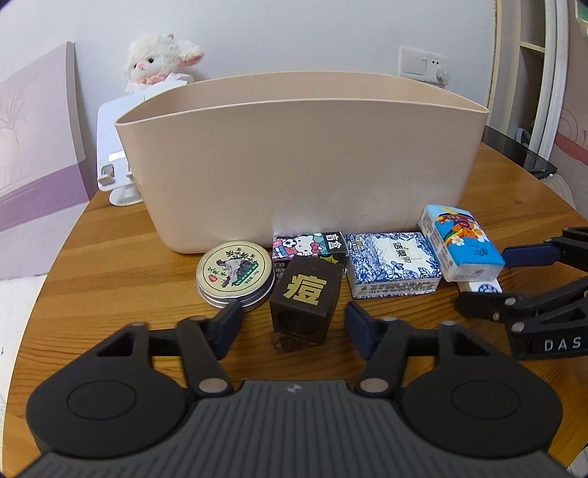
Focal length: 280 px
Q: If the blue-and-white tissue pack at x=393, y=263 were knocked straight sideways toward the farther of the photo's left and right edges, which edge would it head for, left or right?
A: Left.
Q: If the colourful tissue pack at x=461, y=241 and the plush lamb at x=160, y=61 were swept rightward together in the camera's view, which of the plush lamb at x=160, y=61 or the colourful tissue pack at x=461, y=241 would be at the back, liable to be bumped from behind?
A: The plush lamb.
